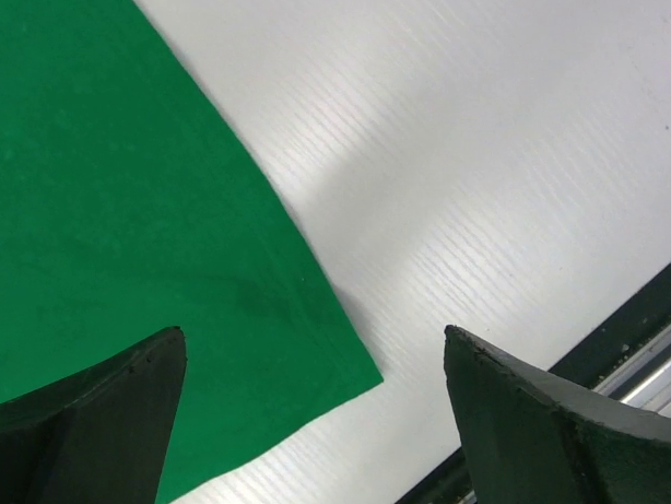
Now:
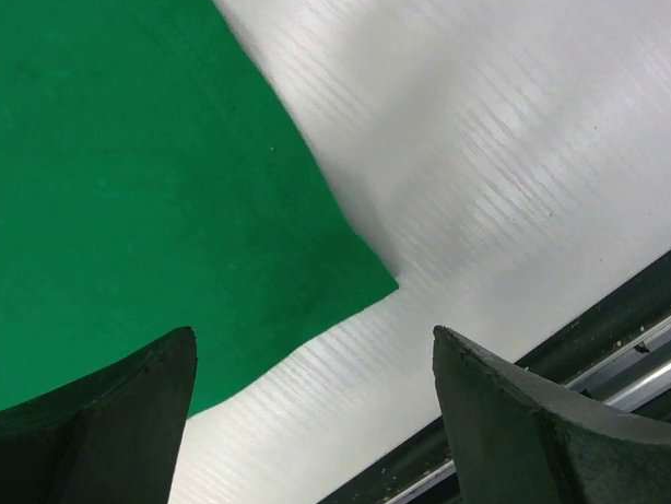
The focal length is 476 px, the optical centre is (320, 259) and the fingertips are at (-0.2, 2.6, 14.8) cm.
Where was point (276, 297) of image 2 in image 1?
[295, 384]
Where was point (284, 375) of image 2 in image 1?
[298, 449]
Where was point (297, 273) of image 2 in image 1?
[313, 367]
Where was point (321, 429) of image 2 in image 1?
[327, 497]
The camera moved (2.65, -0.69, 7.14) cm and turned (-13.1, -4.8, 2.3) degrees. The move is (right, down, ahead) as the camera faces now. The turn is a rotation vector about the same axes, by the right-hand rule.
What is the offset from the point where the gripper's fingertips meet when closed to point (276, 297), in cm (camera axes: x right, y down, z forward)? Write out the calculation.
Match in image 1: (295, 384)
Lens distortion: small
With the camera's turn undone = (295, 384) rotated by (13.1, 4.8, -2.3) degrees = (338, 272)
Shift in x = 338 - 276 = 62 px
Pixels from centre = 338 - 320 = 18 px
Depth = (focal length * move right - pixels from centre * move ahead) / shift = (476 * 2.65 - 18 * 7.14) / 62 = (1261.4 - 128.52) / 62 = 1132.88 / 62 = 18.3 cm
Right of the camera = (x - centre x) * depth / focal length = (276 - 320) * 18.3 / 476 = -1.7 cm
Down from the camera = (y - centre y) * depth / focal length = (297 - 259) * 18.3 / 476 = 1.5 cm
From the fingertips = (right, down, depth) - fingertips = (-1.7, 1.5, 18.3) - (-0.2, 2.6, 14.8) = (-1.5, -1.1, 3.5) cm
Between the fingers? no
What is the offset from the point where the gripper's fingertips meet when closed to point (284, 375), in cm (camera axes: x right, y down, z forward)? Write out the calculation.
Match in image 1: (298, 449)
Lens distortion: small
With the camera's turn undone = (298, 449) rotated by (13.1, 4.8, -2.3) degrees = (343, 331)
Shift in x = 343 - 284 = 59 px
Pixels from centre = 343 - 320 = 23 px
Depth = (focal length * move right - pixels from centre * move ahead) / shift = (476 * 2.65 - 23 * 7.14) / 59 = (1261.4 - 164.22) / 59 = 1097.18 / 59 = 18.6 cm
Right of the camera = (x - centre x) * depth / focal length = (284 - 320) * 18.6 / 476 = -1.4 cm
Down from the camera = (y - centre y) * depth / focal length = (375 - 259) * 18.6 / 476 = 4.5 cm
From the fingertips = (right, down, depth) - fingertips = (-1.4, 4.5, 18.6) - (-0.2, 2.6, 14.8) = (-1.2, 1.9, 3.8) cm
Between the fingers? no
